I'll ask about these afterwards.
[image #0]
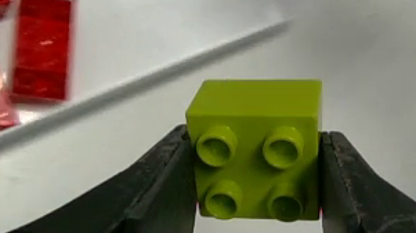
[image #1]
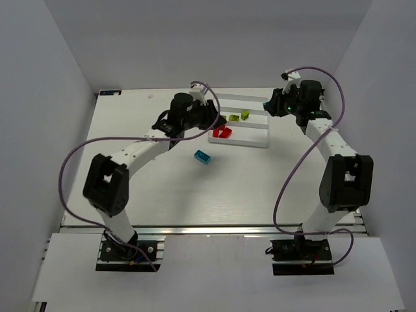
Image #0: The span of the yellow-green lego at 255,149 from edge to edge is 3.0 cm.
